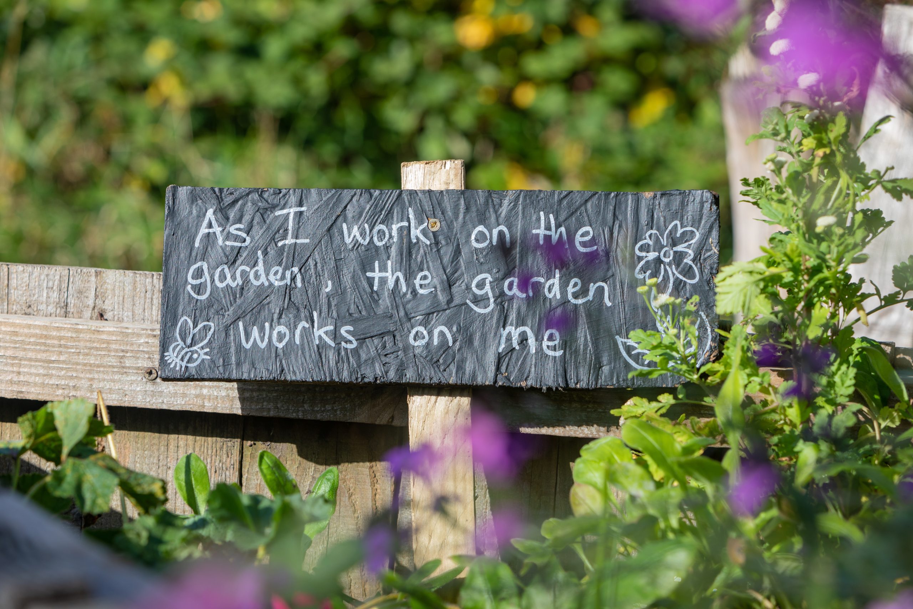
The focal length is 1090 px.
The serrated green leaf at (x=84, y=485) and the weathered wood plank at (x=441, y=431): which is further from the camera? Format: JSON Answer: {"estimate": "weathered wood plank"}
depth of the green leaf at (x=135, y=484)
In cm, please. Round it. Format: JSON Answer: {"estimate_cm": 74}
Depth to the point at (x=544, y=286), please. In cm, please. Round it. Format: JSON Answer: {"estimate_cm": 88}
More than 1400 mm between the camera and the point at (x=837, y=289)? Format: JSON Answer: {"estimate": false}
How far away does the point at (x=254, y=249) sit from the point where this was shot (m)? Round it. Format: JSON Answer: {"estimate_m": 0.89}
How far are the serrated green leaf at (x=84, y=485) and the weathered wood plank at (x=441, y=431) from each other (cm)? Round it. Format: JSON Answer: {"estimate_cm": 28}
